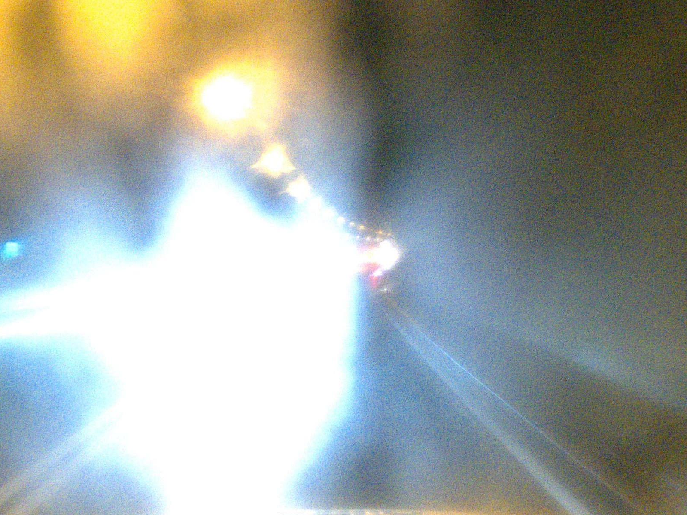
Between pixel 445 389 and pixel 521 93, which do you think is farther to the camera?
pixel 521 93

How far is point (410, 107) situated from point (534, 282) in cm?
765

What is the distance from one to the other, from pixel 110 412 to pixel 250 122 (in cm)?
1380

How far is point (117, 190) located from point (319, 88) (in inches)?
389

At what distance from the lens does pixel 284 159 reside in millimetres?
26864

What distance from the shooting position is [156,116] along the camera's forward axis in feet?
59.5

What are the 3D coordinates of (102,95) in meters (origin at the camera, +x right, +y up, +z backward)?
(-5.51, 3.54, -15.72)

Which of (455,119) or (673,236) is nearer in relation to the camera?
(673,236)

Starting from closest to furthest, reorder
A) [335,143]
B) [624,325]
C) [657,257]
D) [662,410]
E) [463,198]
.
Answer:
[662,410]
[657,257]
[624,325]
[463,198]
[335,143]

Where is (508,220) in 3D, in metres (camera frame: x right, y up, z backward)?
(3.04, 0.66, -12.86)

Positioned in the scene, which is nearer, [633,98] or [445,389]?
[633,98]

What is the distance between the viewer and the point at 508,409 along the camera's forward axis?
6773 millimetres

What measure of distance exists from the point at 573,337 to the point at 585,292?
22.8 inches

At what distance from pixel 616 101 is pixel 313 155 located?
19.1m

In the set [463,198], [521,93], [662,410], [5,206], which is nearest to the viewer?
[662,410]

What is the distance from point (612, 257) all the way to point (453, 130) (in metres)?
8.67

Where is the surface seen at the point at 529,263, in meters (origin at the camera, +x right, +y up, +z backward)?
(3.05, -0.10, -11.44)

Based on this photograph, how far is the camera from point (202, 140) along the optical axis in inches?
873

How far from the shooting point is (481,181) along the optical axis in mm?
14927

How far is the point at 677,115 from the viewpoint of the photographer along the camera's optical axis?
6.56 m

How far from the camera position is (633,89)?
24.2ft

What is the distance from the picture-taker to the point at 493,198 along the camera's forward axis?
1395 cm

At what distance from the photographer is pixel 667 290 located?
6.78 m
